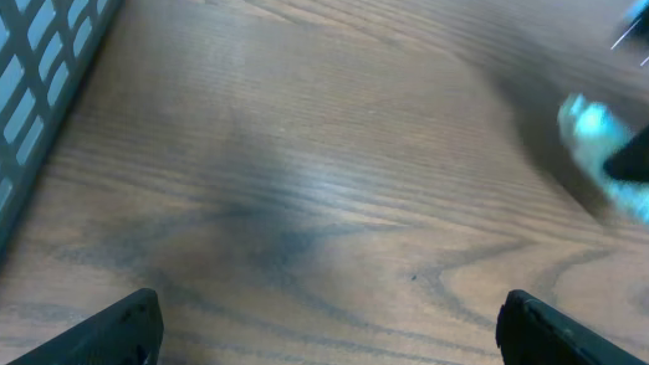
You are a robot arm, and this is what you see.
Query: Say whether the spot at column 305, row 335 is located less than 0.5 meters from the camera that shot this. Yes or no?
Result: Yes
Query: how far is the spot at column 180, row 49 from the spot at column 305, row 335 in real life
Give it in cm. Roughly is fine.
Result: 23 centimeters
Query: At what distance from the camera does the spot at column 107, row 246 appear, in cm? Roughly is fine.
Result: 24 centimeters
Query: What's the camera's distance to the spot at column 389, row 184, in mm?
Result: 310 millimeters
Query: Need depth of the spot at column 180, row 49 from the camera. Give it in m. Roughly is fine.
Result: 0.31 meters
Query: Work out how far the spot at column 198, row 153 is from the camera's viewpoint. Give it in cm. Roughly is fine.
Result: 28 centimeters
